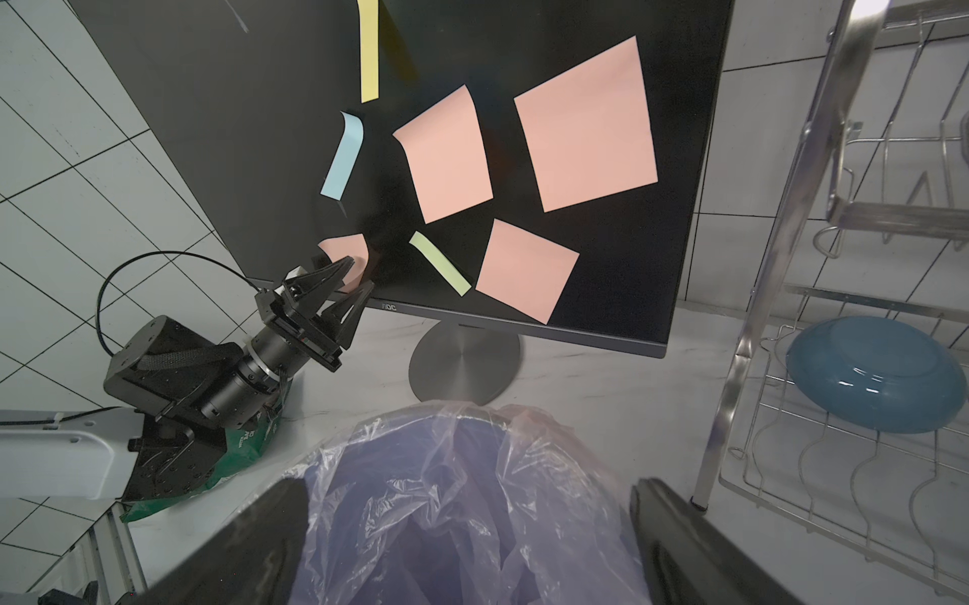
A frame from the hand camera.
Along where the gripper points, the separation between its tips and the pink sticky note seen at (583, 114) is nineteen centimetres.
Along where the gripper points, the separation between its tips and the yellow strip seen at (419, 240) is twenty-eight centimetres.
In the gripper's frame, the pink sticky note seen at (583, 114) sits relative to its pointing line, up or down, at nine centimetres up.
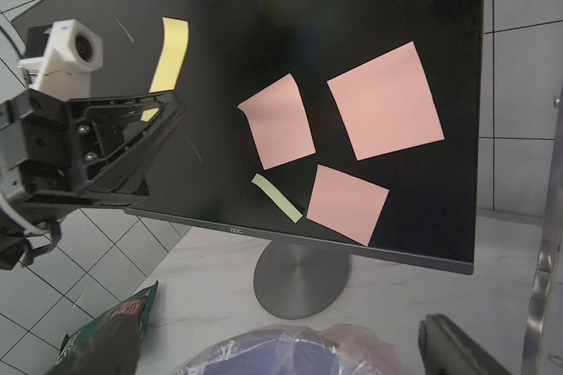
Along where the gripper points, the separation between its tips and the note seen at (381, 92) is nineteen centimetres.
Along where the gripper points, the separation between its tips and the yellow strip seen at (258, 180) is twenty-seven centimetres.
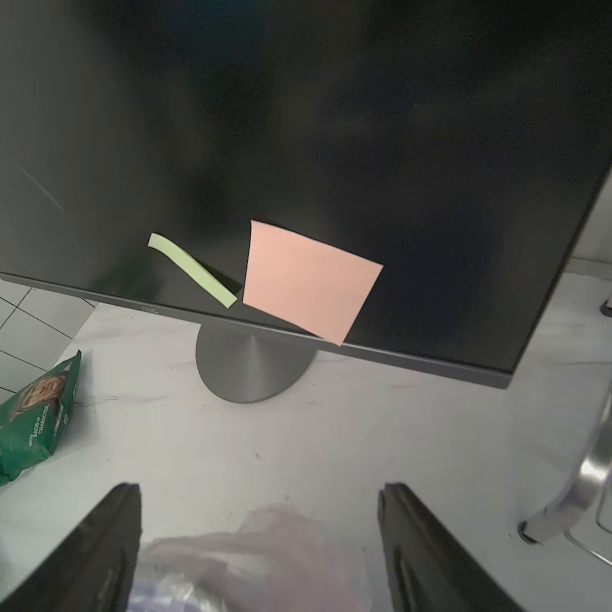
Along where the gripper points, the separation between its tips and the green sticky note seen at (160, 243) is nineteen centimetres.
